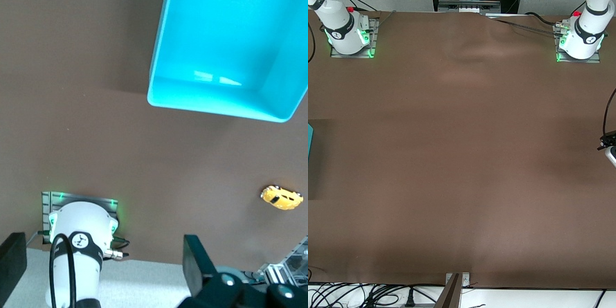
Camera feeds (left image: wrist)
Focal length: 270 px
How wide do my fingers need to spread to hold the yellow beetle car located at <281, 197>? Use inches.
2.1 inches
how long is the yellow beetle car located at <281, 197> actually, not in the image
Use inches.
3.9 inches
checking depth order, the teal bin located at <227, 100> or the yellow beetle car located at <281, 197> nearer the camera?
the teal bin
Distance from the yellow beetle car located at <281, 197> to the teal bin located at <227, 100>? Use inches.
13.6 inches
